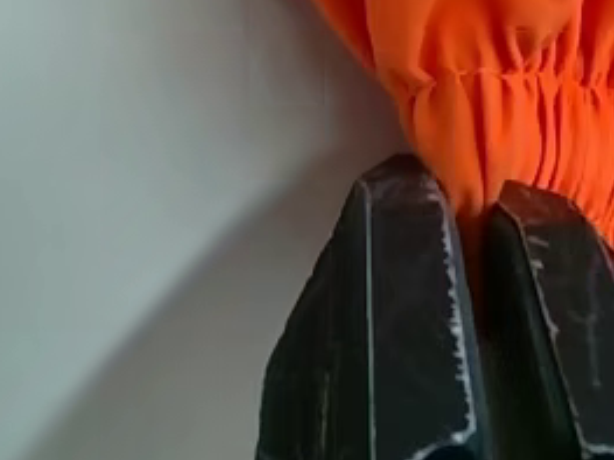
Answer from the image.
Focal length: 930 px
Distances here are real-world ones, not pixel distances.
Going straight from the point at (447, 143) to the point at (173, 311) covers 3.3 centimeters.
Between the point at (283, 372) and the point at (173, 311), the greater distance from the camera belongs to the point at (173, 311).
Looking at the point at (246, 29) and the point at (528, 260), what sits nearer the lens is the point at (528, 260).
